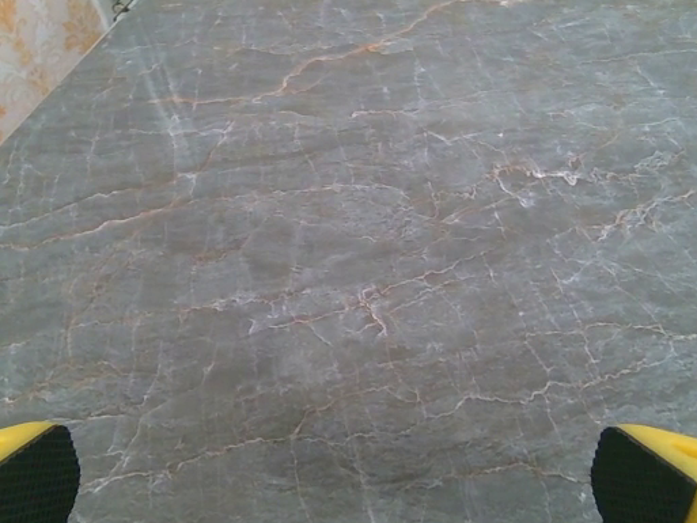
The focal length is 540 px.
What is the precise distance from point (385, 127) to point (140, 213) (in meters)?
0.127

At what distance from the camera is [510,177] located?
0.241 metres

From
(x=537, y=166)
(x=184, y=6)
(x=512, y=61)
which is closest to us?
(x=537, y=166)

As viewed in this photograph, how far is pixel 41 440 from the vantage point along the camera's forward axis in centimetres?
8.3

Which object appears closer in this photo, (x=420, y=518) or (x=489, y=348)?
(x=420, y=518)

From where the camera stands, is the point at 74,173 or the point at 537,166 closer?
the point at 537,166

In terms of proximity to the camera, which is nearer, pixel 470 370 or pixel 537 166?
pixel 470 370

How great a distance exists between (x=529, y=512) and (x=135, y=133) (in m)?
0.256

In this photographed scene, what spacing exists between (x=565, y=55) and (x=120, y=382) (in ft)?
0.921

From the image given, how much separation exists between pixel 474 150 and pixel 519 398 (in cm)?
12.5

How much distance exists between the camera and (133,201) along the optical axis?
0.824ft

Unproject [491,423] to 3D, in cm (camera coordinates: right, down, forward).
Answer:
(4.5, 5.1, 17.1)

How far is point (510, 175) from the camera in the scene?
24.1 cm

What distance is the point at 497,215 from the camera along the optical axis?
8.92 inches

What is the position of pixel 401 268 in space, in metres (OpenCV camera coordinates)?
(0.021, 0.003, 0.213)

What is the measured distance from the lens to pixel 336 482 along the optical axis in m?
0.163

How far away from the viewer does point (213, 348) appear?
0.643 ft

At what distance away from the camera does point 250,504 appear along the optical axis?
16.1 centimetres

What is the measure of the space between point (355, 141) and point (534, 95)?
9.7cm

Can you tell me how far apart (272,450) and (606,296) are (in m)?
0.130

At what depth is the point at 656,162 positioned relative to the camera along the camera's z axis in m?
0.240

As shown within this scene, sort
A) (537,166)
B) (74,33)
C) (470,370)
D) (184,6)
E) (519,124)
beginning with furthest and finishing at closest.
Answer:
(74,33), (184,6), (519,124), (537,166), (470,370)

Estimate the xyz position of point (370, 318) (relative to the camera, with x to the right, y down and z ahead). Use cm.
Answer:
(0.8, 2.1, 19.9)
